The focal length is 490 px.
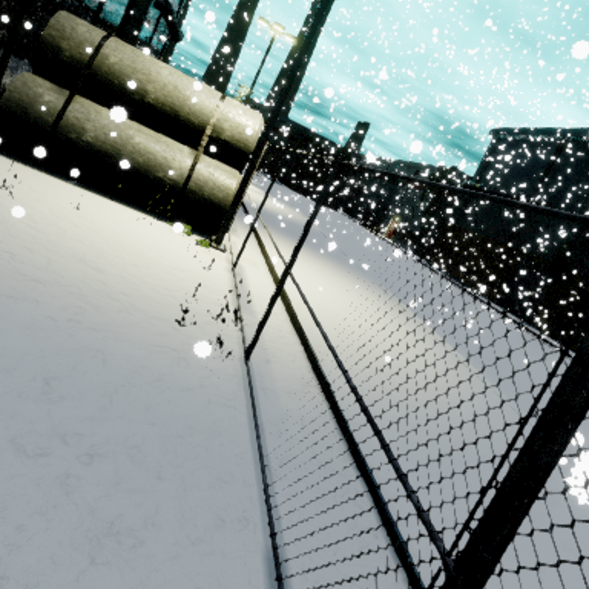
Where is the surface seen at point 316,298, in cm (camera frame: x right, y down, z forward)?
(61, 7, 1195)

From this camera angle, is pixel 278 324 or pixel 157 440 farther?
pixel 278 324

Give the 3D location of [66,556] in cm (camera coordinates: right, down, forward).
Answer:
(-132, 155, 317)

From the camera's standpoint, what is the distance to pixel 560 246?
106 feet

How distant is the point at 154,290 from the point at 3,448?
14.7 feet

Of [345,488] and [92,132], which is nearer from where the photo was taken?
[345,488]

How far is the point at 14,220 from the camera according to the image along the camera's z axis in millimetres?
8422

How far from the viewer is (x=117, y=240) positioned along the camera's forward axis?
987 cm

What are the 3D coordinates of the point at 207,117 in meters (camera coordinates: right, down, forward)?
(-2.26, -4.83, 13.54)

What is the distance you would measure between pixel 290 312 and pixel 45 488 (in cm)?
693

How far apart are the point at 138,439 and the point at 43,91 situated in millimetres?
10882

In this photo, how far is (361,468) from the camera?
17.8ft

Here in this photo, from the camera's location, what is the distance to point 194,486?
4.17 metres

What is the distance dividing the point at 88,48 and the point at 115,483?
37.0 feet

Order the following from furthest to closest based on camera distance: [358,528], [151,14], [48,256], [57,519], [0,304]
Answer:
[151,14] > [48,256] > [0,304] > [358,528] > [57,519]

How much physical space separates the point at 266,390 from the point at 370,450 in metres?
1.54

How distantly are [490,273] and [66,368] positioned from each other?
41.3m

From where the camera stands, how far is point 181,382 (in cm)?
571

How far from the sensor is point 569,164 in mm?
37243

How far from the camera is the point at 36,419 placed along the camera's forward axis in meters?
4.20

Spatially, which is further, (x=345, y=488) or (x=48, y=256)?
(x=48, y=256)

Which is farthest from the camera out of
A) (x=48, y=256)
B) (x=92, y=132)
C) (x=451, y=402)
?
(x=92, y=132)

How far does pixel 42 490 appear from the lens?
11.7ft
